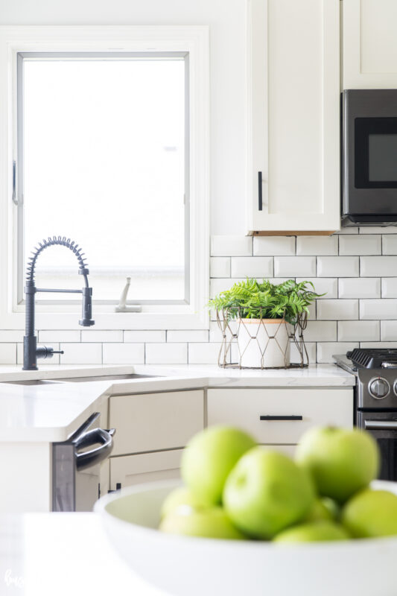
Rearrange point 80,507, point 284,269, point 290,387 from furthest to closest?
1. point 284,269
2. point 290,387
3. point 80,507

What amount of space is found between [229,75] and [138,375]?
142 cm

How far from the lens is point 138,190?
306 cm

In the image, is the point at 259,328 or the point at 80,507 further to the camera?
the point at 259,328

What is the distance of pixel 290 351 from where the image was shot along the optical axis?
2.92 meters

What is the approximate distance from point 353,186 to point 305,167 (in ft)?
0.68

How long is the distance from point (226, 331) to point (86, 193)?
94cm

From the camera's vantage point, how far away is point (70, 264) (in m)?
3.05

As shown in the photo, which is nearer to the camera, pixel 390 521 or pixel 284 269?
pixel 390 521

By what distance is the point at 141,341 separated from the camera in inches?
115

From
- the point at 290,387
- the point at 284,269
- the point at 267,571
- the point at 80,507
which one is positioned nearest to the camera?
the point at 267,571

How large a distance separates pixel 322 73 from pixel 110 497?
2.34 m

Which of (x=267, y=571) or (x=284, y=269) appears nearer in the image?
(x=267, y=571)

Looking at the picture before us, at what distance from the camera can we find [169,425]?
7.45 ft

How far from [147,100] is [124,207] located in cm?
53

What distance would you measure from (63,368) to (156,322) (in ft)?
1.64

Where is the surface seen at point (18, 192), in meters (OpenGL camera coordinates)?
(-0.85, 0.50, -3.02)

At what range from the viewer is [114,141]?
306 centimetres

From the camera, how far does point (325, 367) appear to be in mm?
2715

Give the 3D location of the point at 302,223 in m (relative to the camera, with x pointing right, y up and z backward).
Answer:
(0.42, 0.30, -2.58)

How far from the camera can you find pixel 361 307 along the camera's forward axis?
290 centimetres

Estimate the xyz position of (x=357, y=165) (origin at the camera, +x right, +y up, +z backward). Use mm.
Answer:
(635, 527, -2559)

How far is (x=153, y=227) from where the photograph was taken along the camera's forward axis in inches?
120
